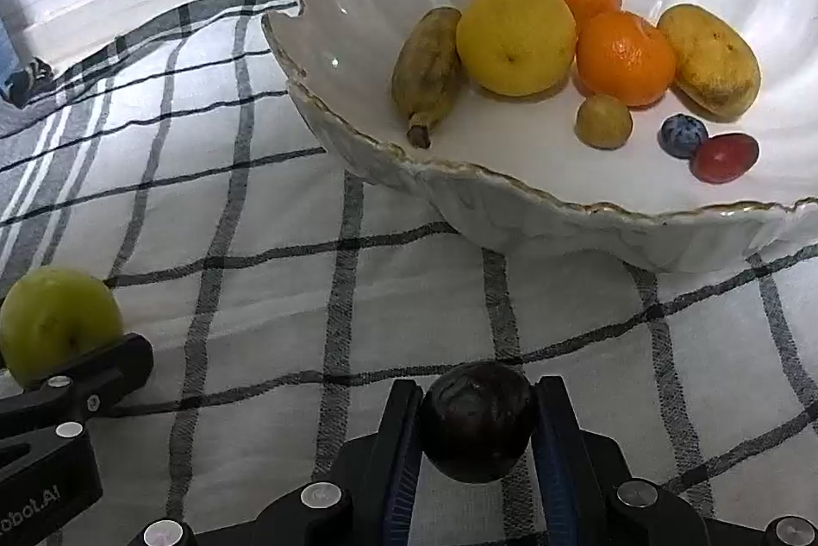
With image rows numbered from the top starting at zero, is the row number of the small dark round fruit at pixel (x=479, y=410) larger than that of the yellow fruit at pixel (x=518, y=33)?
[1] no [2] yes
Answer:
2
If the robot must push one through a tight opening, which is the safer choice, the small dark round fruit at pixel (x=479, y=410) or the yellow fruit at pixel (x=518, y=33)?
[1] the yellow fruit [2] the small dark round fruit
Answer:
2
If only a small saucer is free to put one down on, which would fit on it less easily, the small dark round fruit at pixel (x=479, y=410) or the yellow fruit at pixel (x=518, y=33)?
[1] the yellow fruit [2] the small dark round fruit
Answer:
1
